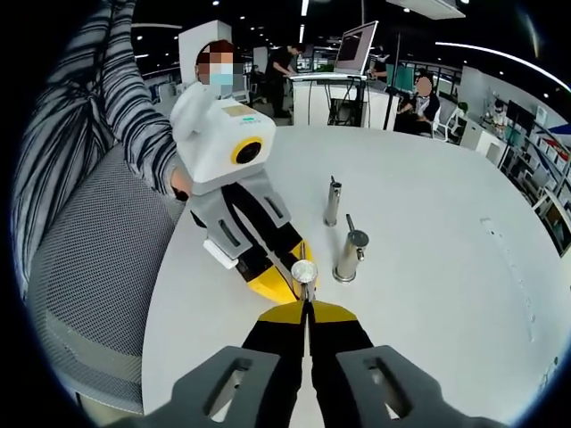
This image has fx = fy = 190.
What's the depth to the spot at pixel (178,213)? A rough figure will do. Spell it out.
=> thirty centimetres
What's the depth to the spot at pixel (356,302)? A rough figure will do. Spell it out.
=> eighteen centimetres
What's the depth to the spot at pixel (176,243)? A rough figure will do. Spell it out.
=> twenty-three centimetres
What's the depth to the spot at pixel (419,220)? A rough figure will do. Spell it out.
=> twenty-six centimetres
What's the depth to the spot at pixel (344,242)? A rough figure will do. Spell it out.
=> twenty-four centimetres
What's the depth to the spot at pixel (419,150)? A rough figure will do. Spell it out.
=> forty-seven centimetres
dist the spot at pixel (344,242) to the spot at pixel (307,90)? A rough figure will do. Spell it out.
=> two hundred one centimetres
